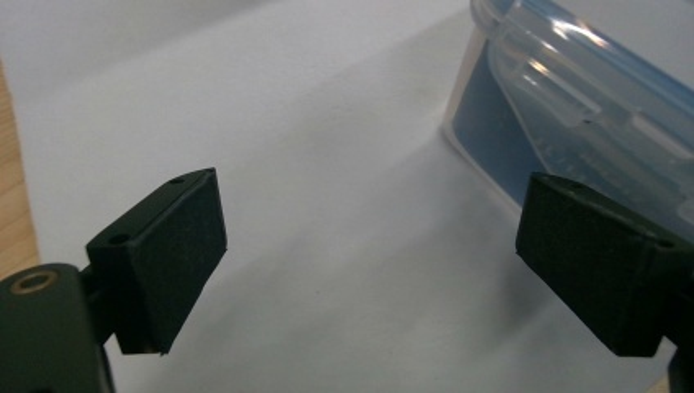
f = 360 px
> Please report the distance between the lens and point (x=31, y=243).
12.6cm
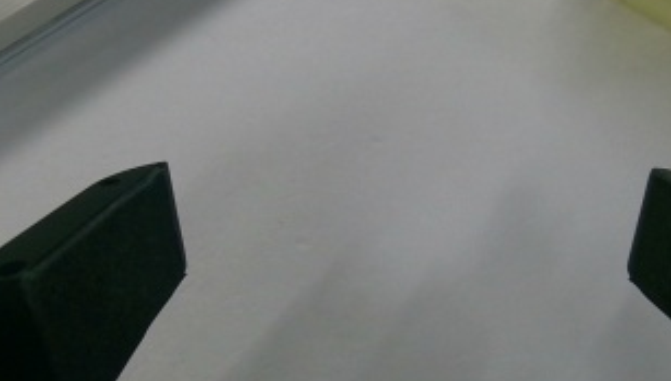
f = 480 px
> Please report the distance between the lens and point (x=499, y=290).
13.0cm
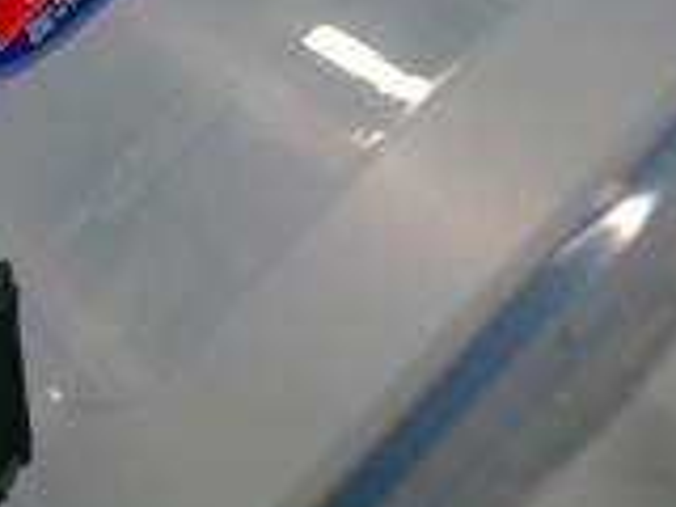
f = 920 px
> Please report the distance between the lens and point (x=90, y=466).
16.6cm
